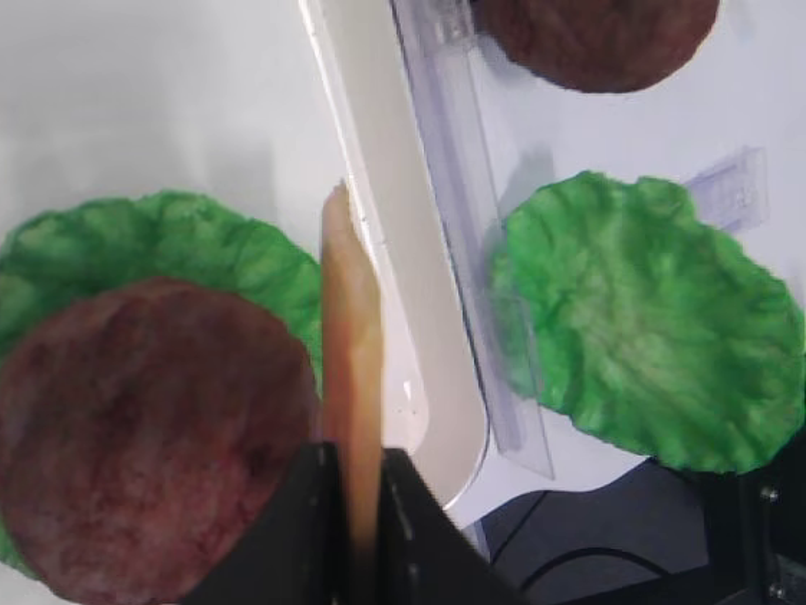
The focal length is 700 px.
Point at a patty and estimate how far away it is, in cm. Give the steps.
Pixel: (153, 410)
Edges: (20, 551), (262, 309)
Size in the image = sqrt((262 - 20)^2 + (551 - 309)^2) = 342 px
Physical size: about 8.3 cm
Depth = focal length * physical size / size in the image = 700 * 8.3 / 342 = 17.0 cm
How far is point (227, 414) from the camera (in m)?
0.181
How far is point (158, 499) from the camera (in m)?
0.175
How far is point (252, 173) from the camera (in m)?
0.219
